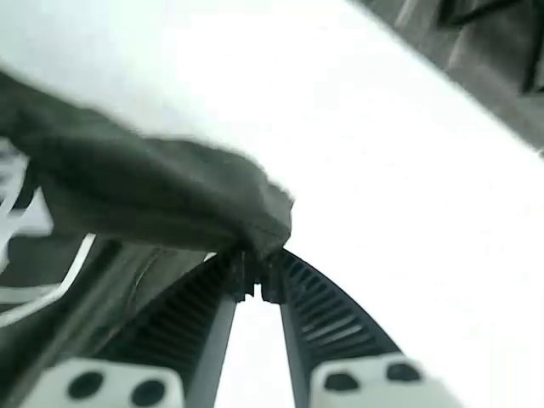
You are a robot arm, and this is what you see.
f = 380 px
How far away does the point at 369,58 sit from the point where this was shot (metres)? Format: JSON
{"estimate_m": 0.335}
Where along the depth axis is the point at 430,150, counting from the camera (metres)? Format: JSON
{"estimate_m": 0.348}
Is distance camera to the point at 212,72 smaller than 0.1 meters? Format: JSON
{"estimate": false}
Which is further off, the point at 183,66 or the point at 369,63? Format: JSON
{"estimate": "point at 369,63"}
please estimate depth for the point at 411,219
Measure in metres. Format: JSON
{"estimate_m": 0.330}
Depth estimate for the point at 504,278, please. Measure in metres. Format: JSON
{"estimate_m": 0.363}
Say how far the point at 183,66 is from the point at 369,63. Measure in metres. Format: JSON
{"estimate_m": 0.161}
